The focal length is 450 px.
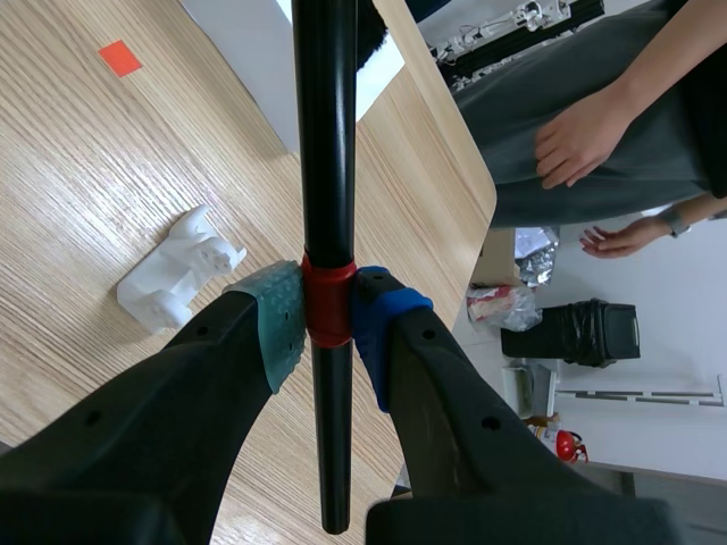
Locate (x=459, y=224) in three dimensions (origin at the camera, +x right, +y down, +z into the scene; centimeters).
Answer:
(12.1, -6.3, 60.9)

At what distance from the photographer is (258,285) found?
105mm

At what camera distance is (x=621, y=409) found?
6.727 ft

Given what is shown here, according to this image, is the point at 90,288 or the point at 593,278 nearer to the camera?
the point at 90,288

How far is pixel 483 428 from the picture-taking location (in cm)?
6.4

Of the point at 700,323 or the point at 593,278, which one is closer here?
the point at 700,323

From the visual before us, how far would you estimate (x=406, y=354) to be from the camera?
87 mm

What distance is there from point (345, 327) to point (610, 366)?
2.314m

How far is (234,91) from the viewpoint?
0.349 m

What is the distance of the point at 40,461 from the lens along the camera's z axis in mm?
53

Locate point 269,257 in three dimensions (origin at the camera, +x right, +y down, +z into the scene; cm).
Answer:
(-8.1, -1.0, 35.9)

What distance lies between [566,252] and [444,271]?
6.272 ft

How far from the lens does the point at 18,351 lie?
230 mm

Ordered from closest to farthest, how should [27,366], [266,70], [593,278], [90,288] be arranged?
[27,366]
[90,288]
[266,70]
[593,278]

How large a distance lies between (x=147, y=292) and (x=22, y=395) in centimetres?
8.0

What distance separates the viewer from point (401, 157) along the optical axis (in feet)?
1.703

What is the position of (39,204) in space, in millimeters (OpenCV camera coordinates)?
(-184, -36, 244)

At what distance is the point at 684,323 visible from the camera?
190.5 cm

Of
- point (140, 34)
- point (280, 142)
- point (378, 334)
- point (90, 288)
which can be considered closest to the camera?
point (378, 334)

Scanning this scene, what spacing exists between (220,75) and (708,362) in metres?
2.214

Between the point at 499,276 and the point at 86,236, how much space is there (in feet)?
6.123

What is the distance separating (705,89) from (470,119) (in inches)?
12.62
